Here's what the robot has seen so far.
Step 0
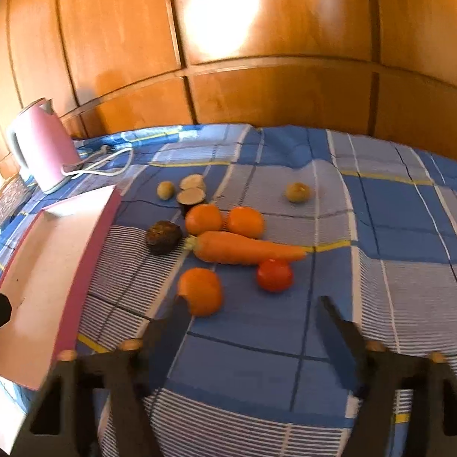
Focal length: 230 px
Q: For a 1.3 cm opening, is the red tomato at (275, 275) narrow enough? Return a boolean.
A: False
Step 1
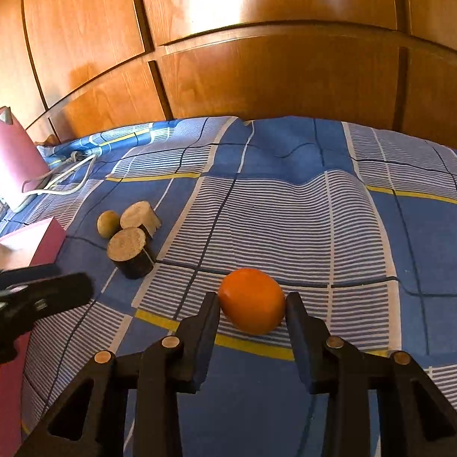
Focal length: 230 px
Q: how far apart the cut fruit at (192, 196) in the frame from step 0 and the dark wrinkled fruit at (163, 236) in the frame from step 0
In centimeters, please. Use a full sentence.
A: The distance separating the cut fruit at (192, 196) in the frame from step 0 and the dark wrinkled fruit at (163, 236) in the frame from step 0 is roughly 6.7 cm.
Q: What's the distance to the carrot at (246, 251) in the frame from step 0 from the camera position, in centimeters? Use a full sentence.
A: The scene depth at the carrot at (246, 251) in the frame from step 0 is 20.7 cm.
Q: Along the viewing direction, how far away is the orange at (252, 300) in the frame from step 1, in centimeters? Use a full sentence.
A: The z-distance from the camera to the orange at (252, 300) in the frame from step 1 is 11.4 cm.
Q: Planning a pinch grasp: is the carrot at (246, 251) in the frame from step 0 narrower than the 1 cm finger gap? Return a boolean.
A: False
